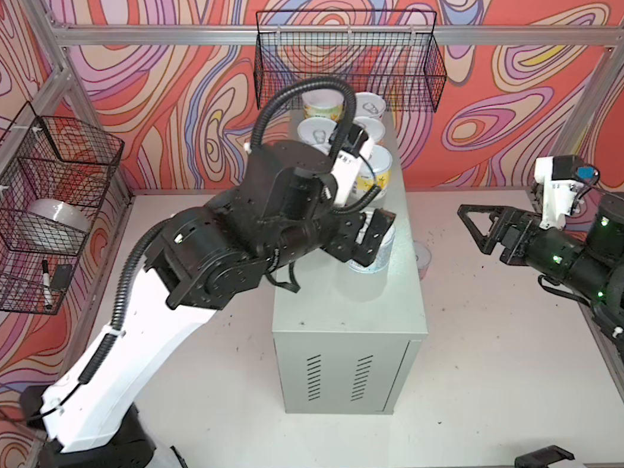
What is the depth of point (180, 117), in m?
1.091
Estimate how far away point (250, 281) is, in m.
0.389
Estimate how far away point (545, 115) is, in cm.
111.6
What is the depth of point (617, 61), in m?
0.956
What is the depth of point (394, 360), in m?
0.650
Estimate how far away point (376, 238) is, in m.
0.485
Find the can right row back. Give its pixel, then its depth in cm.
(423, 255), 102.4 cm
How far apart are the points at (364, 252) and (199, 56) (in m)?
0.710
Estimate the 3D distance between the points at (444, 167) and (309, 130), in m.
0.603
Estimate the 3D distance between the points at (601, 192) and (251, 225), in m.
0.978
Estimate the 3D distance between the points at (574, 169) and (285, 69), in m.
0.691
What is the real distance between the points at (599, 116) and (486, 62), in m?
0.310
